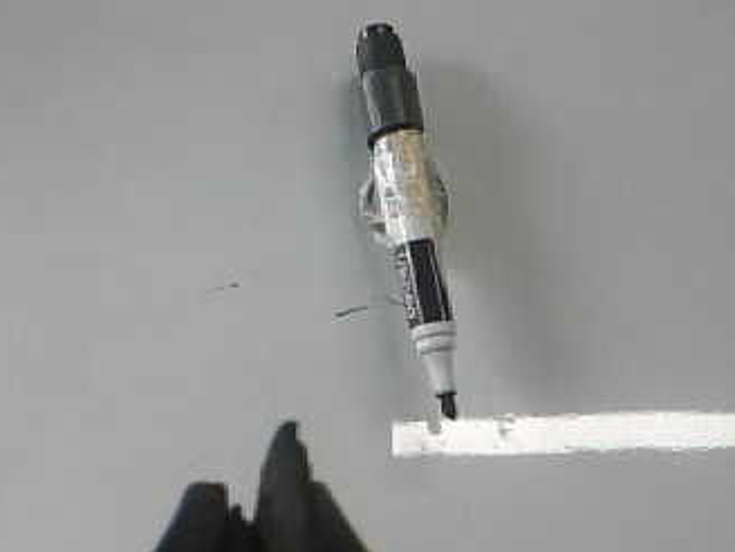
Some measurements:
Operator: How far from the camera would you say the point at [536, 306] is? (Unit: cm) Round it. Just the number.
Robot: 38
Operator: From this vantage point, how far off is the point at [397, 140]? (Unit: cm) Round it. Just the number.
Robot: 37
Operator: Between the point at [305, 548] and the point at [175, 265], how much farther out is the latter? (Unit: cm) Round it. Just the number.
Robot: 28
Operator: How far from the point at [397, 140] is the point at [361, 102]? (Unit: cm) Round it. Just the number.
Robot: 2
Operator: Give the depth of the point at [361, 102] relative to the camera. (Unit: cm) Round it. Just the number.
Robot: 38
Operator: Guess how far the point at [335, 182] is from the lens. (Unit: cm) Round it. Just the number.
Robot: 39
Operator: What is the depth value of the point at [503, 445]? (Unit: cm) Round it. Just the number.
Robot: 37
